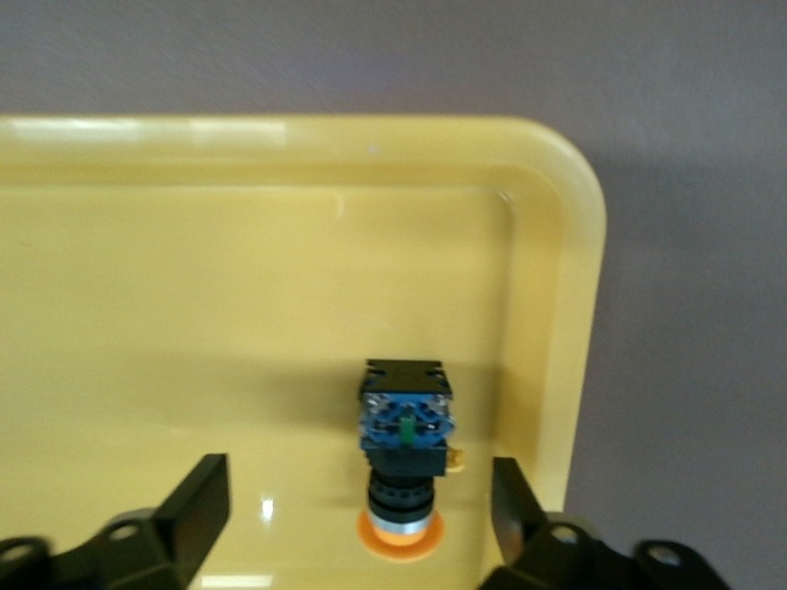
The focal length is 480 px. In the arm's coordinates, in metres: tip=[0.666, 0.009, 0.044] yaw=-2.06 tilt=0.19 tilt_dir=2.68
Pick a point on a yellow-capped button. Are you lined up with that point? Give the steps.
Yellow-capped button: at (405, 461)
Spot straight below the gripper: (367, 437)
Gap right in the image ≈ 0.014 m
Gap up in the image ≈ -0.009 m
Image right, in the arm's axes = (cos(yaw), sin(yaw)) = (cos(-2.06), sin(-2.06)) = (-0.470, -0.883)
Image up, in the arm's axes = (-sin(yaw), cos(yaw)) = (0.883, -0.470)
Move = gap right × image right + gap up × image up = 0.014 × (-0.470, -0.883) + (-0.009) × (0.883, -0.470) = (-0.015, -0.008) m
Goal = tip + move = (0.666, 0.009) + (-0.015, -0.008) = (0.651, 0.001) m
Length of the move = √((-0.015)² + (-0.008)²) = 0.017 m
Lined up (within 0.02 m)? 0.017 < 0.02, so yes
